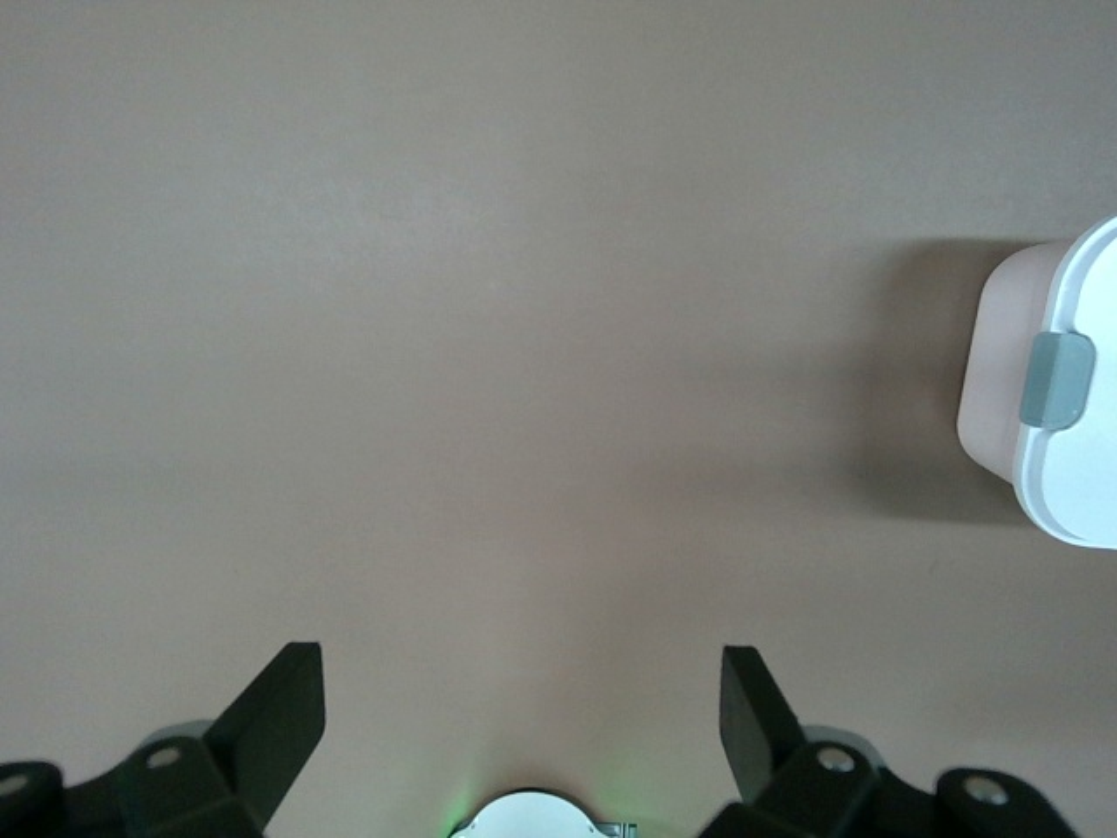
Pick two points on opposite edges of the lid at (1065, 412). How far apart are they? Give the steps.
Physical size ≈ 20.0 cm
Opposite edges: (1065, 257), (1065, 540)
Size in pixels = 540 - 257 = 283 px
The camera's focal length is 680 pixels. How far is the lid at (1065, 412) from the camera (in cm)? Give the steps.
Distance = focal length * physical size / size in pixels = 680 * 20.0 / 283 = 48.1 cm
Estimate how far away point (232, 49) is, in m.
0.57
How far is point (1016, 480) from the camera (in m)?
0.48
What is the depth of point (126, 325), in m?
0.62
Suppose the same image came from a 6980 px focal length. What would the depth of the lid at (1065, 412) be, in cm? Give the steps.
Distance = focal length * physical size / size in pixels = 6980 * 20.0 / 283 = 493.3 cm
